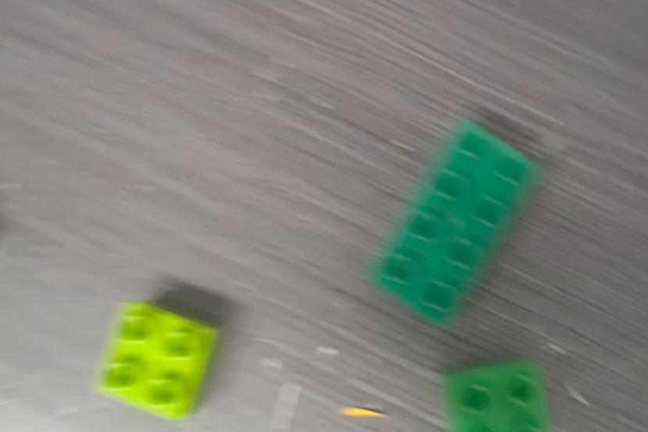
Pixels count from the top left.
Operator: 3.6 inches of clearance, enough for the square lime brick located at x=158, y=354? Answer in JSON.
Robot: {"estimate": true}
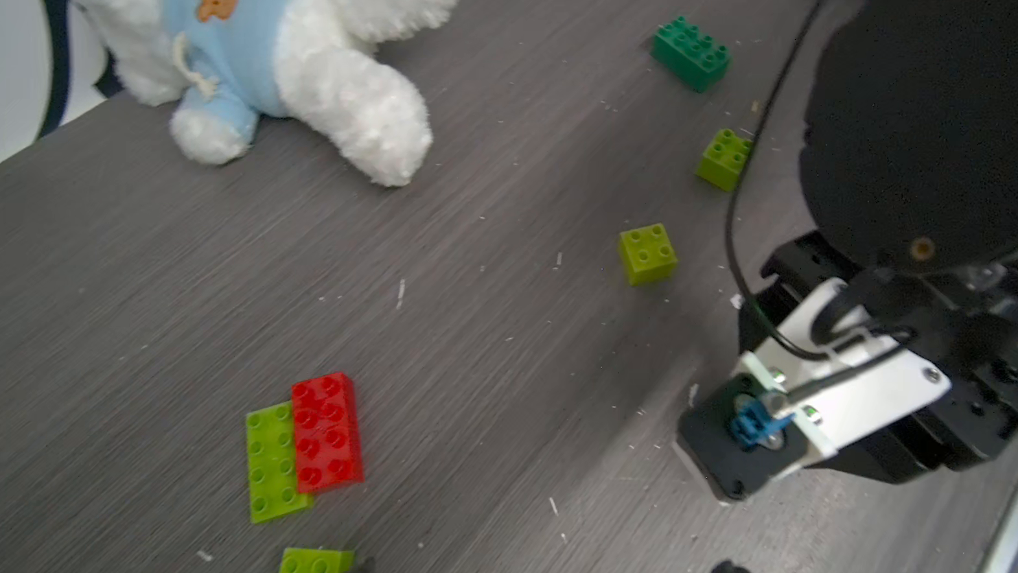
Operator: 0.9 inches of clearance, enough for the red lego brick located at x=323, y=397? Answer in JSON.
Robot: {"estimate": false}
